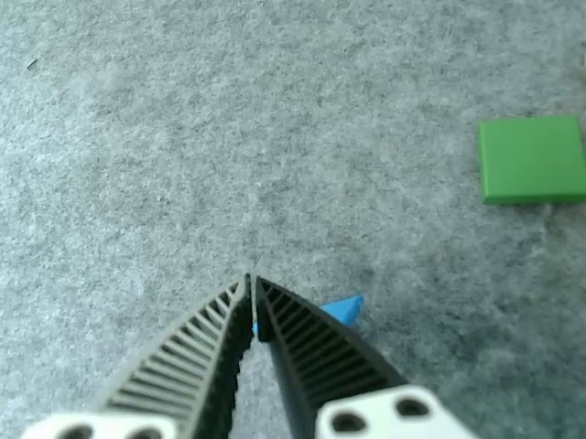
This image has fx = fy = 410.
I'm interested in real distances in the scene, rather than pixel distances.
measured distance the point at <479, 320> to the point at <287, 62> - 15.7 cm
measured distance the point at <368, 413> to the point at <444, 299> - 10.0 cm
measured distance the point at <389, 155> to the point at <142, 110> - 14.7 cm
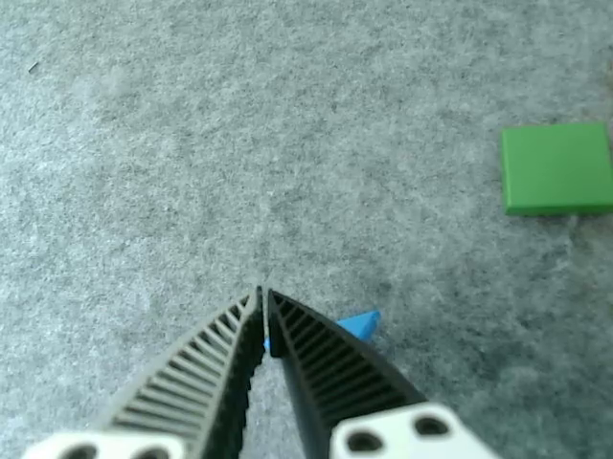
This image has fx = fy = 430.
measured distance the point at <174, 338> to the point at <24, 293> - 9.5 cm
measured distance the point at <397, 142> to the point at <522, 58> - 6.4 cm
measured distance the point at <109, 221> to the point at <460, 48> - 19.1 cm
